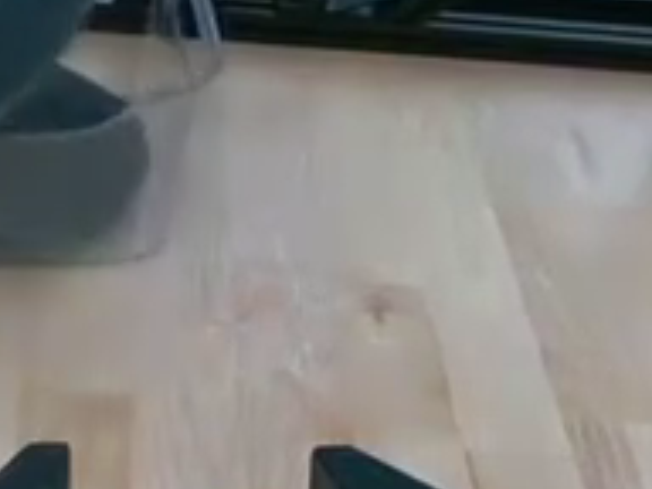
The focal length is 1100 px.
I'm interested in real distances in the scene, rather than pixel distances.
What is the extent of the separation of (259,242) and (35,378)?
14.4cm

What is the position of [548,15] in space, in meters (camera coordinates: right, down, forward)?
(0.135, -0.145, 0.752)

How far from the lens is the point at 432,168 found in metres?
0.63

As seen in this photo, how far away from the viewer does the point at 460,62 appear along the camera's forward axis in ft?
2.34

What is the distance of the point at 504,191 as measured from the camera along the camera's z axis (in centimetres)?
62.6

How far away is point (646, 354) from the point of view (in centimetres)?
55.2

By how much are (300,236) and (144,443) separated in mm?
156

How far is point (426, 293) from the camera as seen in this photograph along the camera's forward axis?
0.55m

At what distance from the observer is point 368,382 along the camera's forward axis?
501 millimetres

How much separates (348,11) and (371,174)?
12.8 cm

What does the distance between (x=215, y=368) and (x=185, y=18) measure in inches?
10.32

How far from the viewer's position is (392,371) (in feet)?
1.67

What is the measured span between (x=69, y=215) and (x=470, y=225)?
0.700ft

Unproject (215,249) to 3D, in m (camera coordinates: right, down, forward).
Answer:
(-0.055, 0.003, 0.545)

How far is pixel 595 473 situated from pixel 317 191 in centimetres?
19.8

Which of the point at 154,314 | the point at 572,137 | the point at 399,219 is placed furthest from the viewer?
the point at 572,137

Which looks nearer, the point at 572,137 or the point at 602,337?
the point at 602,337

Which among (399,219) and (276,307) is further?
(399,219)

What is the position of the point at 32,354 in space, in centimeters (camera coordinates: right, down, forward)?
(-12.8, 4.8, 46.9)

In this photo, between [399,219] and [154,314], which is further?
[399,219]

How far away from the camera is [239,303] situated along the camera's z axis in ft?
1.71

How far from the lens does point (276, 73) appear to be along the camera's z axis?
2.200ft

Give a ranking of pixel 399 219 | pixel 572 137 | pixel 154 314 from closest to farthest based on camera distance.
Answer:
pixel 154 314 → pixel 399 219 → pixel 572 137
